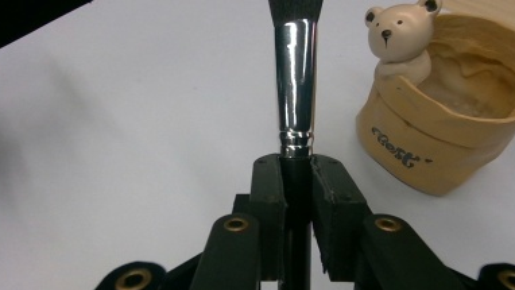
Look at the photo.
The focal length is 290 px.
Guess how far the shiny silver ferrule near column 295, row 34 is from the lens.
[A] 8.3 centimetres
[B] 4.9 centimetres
A
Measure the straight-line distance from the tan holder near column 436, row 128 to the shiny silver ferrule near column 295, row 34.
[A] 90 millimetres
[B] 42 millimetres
A
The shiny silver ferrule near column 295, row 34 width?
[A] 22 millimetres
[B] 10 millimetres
B
